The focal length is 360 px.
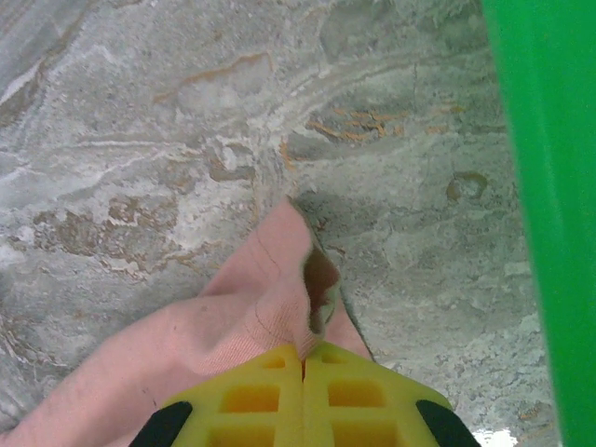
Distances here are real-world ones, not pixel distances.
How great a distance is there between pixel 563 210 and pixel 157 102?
18.2cm

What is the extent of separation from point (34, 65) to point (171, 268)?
148 millimetres

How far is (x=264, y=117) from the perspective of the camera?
0.536 feet

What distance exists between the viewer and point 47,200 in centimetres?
22.8

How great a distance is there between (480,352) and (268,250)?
0.308ft

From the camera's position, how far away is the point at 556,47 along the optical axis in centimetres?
11.6

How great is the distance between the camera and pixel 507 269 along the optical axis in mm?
136

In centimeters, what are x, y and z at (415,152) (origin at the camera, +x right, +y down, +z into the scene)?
(4.5, -2.8, 14.2)

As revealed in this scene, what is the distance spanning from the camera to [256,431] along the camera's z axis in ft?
0.194

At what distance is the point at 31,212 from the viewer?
235mm

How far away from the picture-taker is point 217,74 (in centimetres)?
16.9

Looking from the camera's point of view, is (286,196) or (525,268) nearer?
(525,268)

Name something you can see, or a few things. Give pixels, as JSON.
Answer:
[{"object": "t-shirt", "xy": [271, 290]}]

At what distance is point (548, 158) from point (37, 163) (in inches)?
10.61

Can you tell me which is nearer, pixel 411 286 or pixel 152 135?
pixel 411 286

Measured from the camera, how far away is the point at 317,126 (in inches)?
6.10

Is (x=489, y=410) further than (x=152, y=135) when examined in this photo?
No

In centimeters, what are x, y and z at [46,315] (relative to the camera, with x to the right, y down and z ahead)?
(-17.3, 6.2, 24.5)
